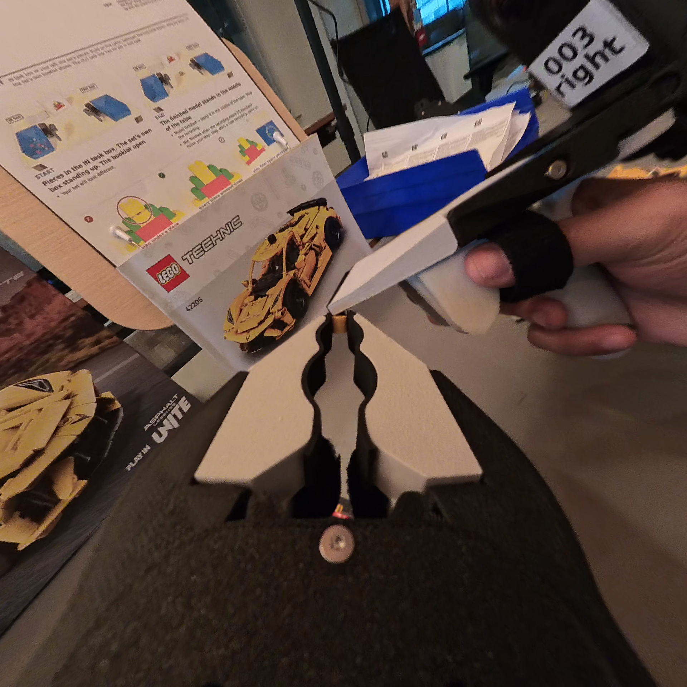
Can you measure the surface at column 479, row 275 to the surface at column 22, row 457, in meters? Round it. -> 0.40
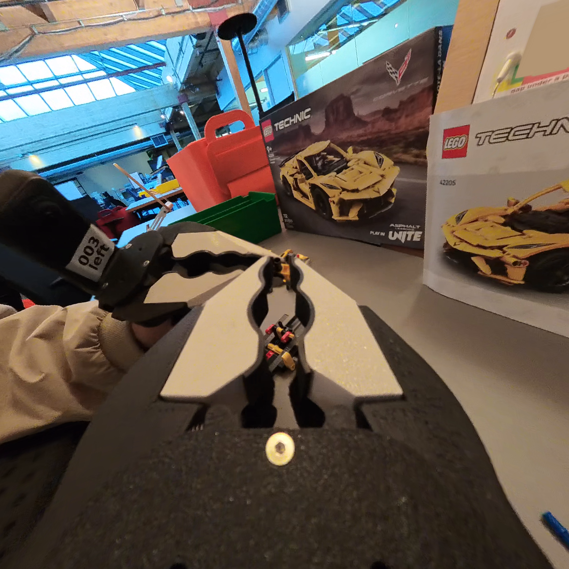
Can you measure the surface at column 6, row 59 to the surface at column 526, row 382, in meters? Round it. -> 5.75
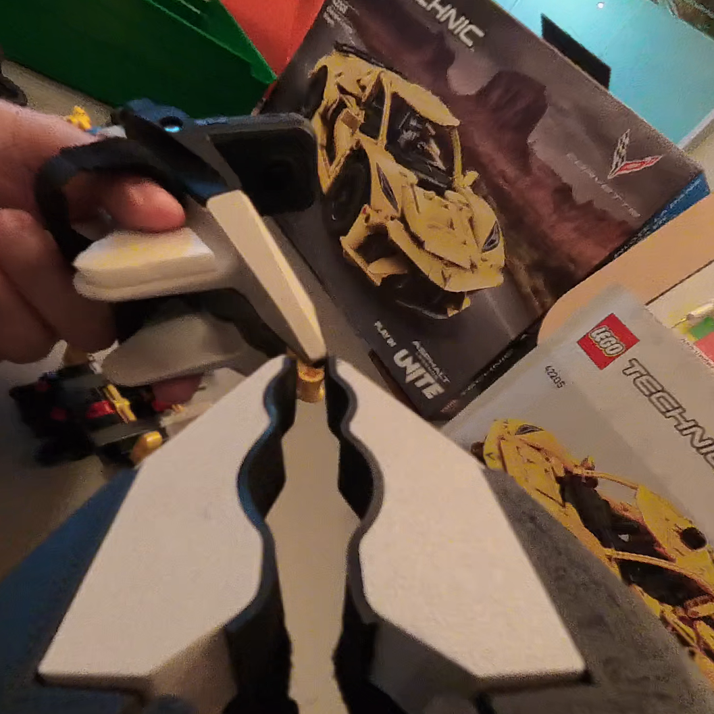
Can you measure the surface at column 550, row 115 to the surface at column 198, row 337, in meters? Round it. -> 0.37
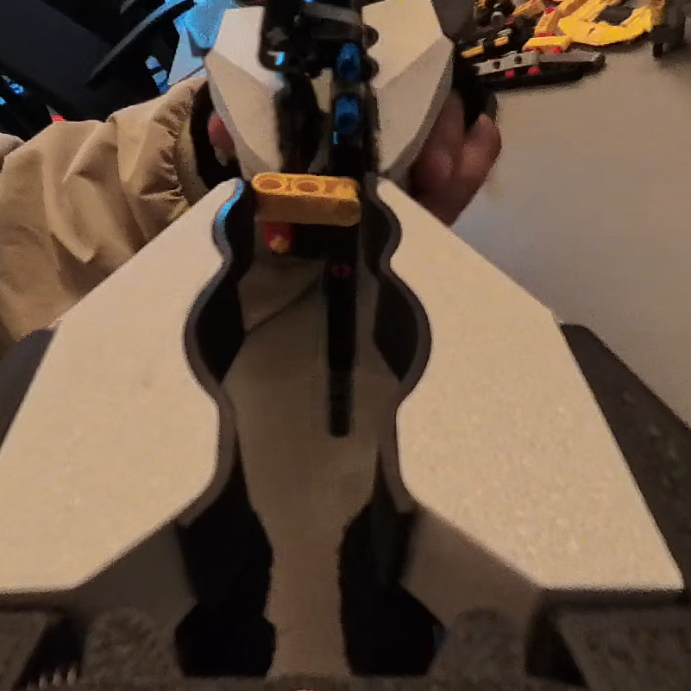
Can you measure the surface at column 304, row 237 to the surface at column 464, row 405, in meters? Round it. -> 0.08
